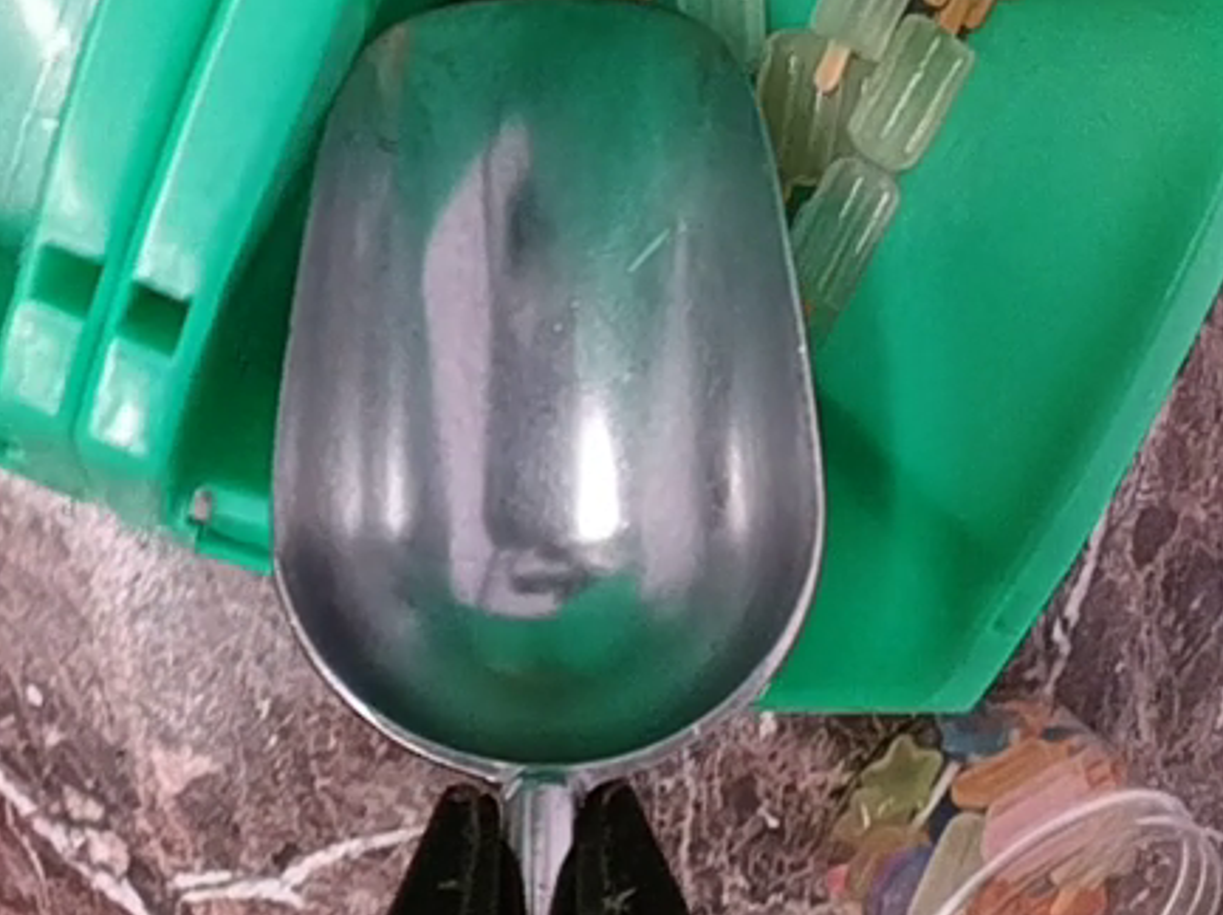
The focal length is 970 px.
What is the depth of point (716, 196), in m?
0.11
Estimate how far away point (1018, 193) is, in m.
0.14
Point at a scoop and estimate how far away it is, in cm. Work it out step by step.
Pixel: (546, 458)
Endpoints: (278, 480), (820, 480)
Size in the image = 820 - 278 = 542 px
Real size: about 5.8 cm
Distance = focal length * real size / size in the image = 970 * 5.8 / 542 = 10.4 cm
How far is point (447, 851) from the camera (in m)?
0.08
